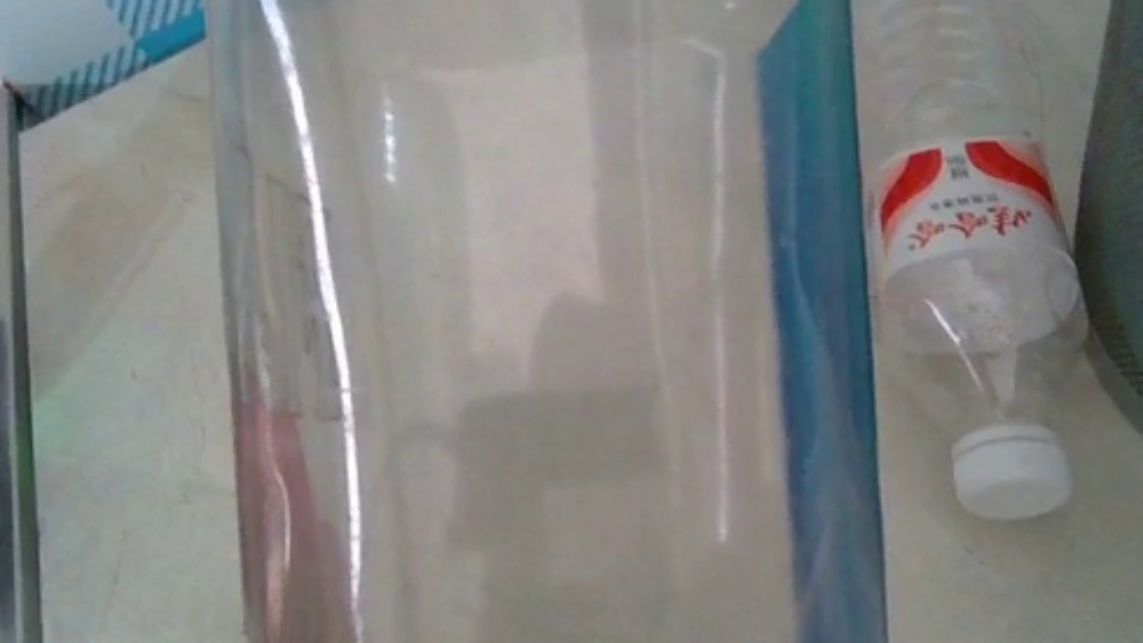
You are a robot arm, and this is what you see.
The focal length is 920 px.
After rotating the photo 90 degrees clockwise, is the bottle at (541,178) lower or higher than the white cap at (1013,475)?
higher
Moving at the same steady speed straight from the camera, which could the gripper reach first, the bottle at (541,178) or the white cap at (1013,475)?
the bottle
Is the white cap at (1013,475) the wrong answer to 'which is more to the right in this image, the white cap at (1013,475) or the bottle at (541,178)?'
no
